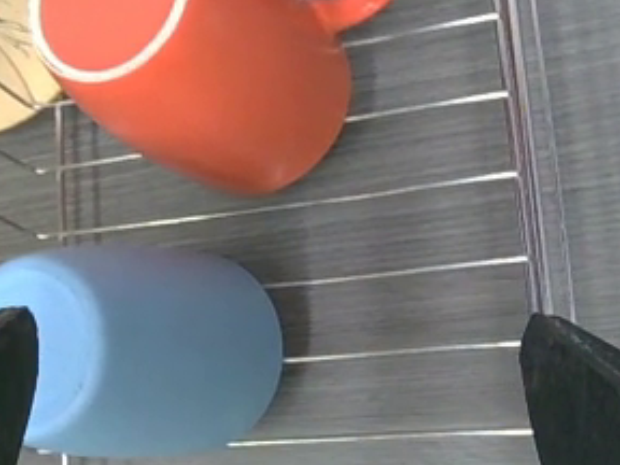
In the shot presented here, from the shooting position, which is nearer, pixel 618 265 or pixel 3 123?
pixel 618 265

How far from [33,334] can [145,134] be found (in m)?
0.119

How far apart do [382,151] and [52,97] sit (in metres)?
0.146

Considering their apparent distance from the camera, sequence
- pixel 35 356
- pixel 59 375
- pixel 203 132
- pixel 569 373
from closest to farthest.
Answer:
pixel 569 373 → pixel 35 356 → pixel 59 375 → pixel 203 132

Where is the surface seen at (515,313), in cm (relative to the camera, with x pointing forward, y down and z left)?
(31.5, 3.0, -7.6)

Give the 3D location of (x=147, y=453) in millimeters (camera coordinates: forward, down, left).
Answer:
(256, 67, 50)

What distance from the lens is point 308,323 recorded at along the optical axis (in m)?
0.342

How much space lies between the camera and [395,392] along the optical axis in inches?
12.86

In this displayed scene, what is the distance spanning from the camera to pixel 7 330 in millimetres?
133

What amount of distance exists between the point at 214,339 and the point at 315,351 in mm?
77

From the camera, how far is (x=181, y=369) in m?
0.252

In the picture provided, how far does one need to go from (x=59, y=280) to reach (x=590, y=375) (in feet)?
0.513

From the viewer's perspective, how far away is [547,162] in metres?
0.318

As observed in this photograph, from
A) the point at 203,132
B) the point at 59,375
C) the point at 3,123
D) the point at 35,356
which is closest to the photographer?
the point at 35,356

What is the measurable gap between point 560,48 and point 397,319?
121 mm

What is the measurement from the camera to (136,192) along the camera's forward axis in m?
0.379

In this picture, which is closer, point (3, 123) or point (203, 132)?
point (203, 132)

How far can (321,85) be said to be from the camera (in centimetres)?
29.3

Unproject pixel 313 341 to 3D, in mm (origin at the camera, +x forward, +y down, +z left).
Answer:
(341, 44, -1)

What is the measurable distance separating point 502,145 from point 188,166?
0.122 m

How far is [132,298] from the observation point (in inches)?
9.36

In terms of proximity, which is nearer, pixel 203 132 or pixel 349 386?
pixel 203 132

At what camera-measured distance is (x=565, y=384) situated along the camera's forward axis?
0.127 m
